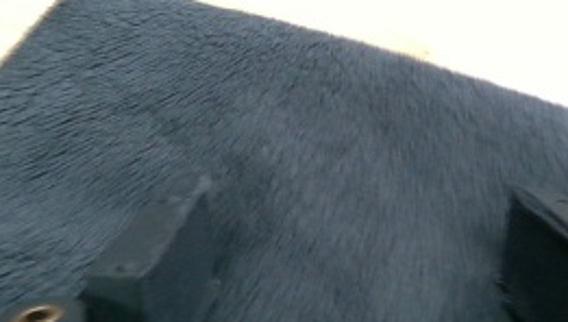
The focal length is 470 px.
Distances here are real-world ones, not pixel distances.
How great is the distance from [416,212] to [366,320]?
2.8 cm

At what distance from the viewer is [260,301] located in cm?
9.4

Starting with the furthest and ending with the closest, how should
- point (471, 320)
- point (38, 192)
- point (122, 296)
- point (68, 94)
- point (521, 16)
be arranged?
point (521, 16) > point (68, 94) > point (38, 192) > point (471, 320) > point (122, 296)

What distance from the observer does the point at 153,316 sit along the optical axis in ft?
0.22

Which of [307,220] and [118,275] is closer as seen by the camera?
[118,275]

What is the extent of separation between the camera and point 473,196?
4.25 inches

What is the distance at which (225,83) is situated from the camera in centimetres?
14.4

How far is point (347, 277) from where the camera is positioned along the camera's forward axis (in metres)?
0.10

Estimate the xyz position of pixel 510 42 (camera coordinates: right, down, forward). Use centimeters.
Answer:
(8.0, -4.2, 16.4)

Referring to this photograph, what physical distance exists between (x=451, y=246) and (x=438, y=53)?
87 millimetres

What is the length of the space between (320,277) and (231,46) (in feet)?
0.29

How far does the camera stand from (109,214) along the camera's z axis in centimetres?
11.1

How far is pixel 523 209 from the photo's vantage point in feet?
0.28

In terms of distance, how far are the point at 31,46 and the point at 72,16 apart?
19mm

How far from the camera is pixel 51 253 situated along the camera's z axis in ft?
0.34

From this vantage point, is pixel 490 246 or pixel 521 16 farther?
pixel 521 16

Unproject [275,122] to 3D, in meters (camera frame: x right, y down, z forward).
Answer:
(-0.002, -0.010, 0.129)

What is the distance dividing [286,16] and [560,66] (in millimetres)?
98

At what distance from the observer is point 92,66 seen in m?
0.15

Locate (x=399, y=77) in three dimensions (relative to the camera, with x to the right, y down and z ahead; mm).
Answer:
(34, -25, 140)

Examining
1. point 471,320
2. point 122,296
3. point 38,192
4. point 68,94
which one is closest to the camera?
point 122,296

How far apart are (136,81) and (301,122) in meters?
0.05
